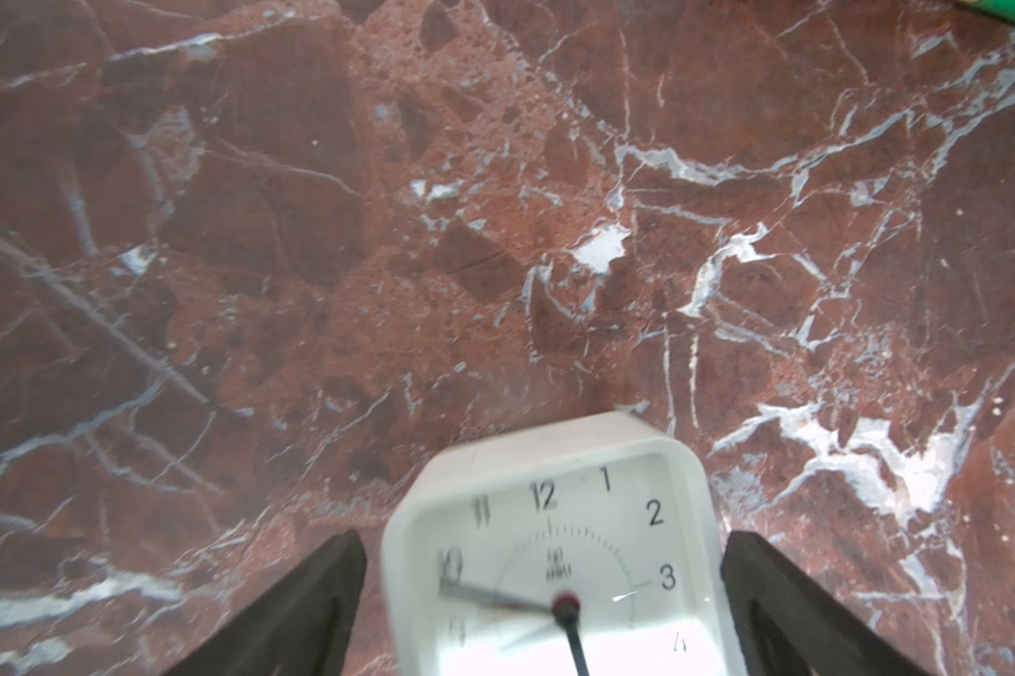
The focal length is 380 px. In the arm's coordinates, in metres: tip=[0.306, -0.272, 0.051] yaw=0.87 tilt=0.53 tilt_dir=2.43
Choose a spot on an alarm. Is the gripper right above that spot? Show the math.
Alarm: pixel (553, 548)
Spot straight below the gripper: (542, 540)
Offset right in the picture: about 0.003 m
Offset up in the picture: about -0.002 m
Picture right, in the arm's axes = (cos(yaw), sin(yaw)) = (cos(0.87), sin(0.87)) = (0.645, 0.764)
Picture up, in the arm's axes = (-sin(yaw), cos(yaw)) = (-0.764, 0.645)
Move = offset right * picture right + offset up * picture up = 0.003 * (0.645, 0.764) + (-0.002) * (-0.764, 0.645) = (0.003, 0.001) m
New position = tip + move = (0.306, -0.272) + (0.003, 0.001) = (0.309, -0.271) m
Length of the move = sqrt(0.003^2 + 0.001^2) = 0.003 m
Lined up (within 0.02 m)? 0.003 < 0.02, so yes
